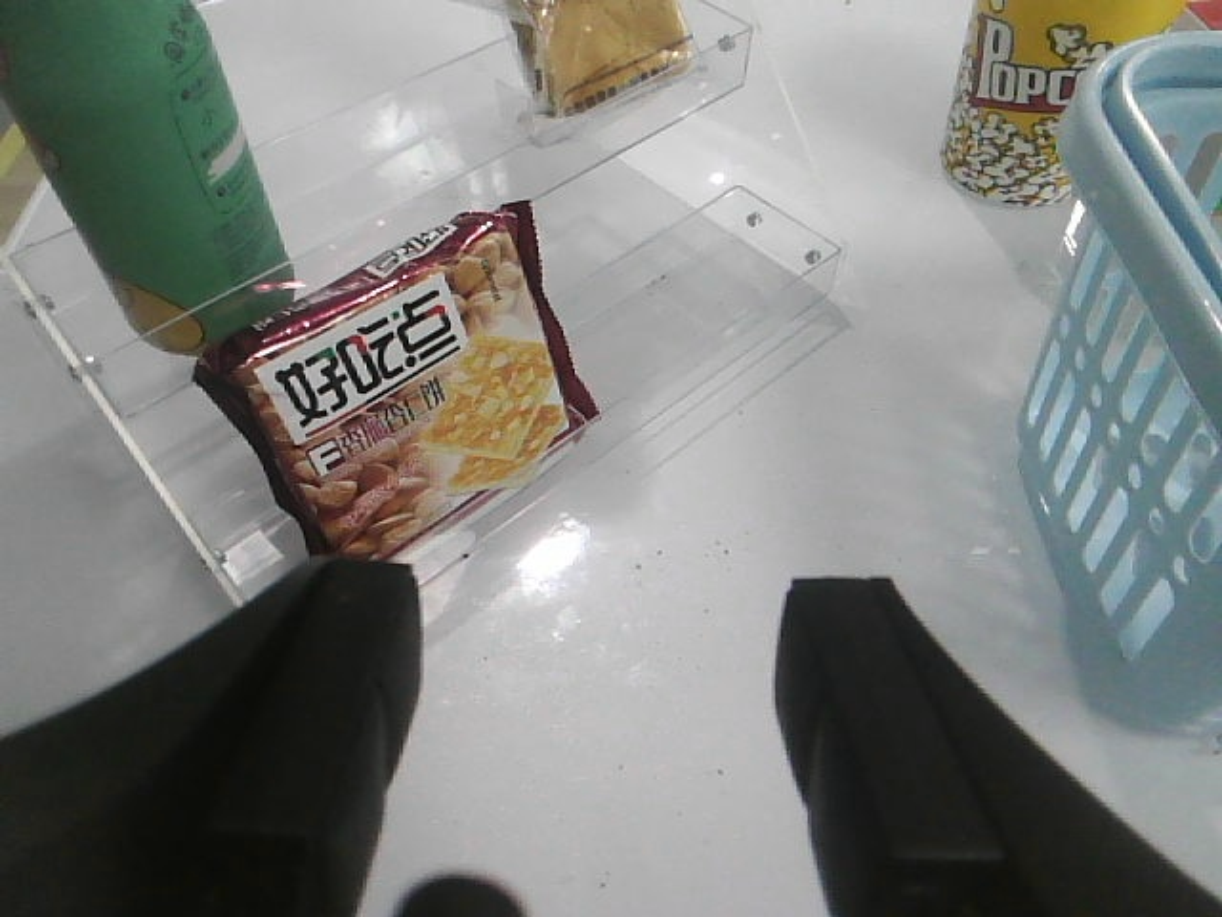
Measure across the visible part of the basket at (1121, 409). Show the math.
True size ~ 22.5 cm
Opposite edges: (1119, 48), (1119, 652)
Apparent size = 652 - 48 = 604 px
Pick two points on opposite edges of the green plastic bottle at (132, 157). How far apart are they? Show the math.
True size ~ 6.3 cm
Opposite edges: (60, 196), (233, 105)
Apparent size = sqrt((233 - 60)**2 + (196 - 105)**2) = 195 px
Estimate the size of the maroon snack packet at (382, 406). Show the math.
True size ~ 13.7 cm
Opposite edges: (266, 470), (553, 314)
Apparent size = sqrt((553 - 266)**2 + (470 - 314)**2) = 327 px
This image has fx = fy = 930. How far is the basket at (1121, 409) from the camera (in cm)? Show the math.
Distance from the camera = focal length * true size / apparent size = 930 * 22.5 / 604 = 34.6 cm
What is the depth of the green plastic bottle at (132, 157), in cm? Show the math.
Distance from the camera = focal length * true size / apparent size = 930 * 6.3 / 195 = 30.0 cm
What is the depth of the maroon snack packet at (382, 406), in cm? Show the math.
Distance from the camera = focal length * true size / apparent size = 930 * 13.7 / 327 = 39.0 cm
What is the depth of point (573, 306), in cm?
53.0
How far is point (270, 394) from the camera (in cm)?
33.9
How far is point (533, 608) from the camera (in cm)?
40.9
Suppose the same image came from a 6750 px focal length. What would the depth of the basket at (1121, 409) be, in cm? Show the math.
Distance from the camera = focal length * true size / apparent size = 6750 * 22.5 / 604 = 251.4 cm
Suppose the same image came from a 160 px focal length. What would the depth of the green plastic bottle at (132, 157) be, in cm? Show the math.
Distance from the camera = focal length * true size / apparent size = 160 * 6.3 / 195 = 5.2 cm
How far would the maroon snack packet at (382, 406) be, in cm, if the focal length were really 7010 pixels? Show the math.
Distance from the camera = focal length * true size / apparent size = 7010 * 13.7 / 327 = 293.7 cm
